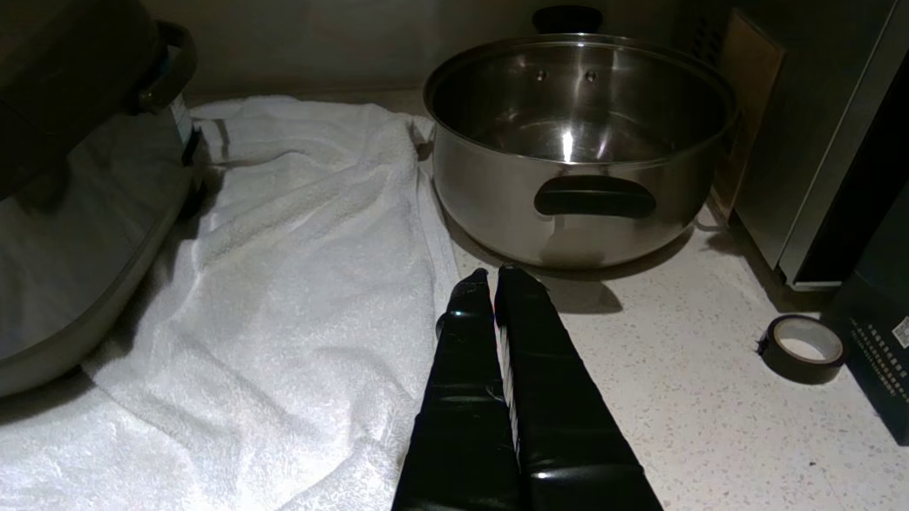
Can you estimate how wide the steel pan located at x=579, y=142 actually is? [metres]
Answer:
roughly 0.213 metres
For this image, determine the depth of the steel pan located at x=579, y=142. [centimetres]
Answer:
The camera is 55.9 centimetres from the steel pan located at x=579, y=142.
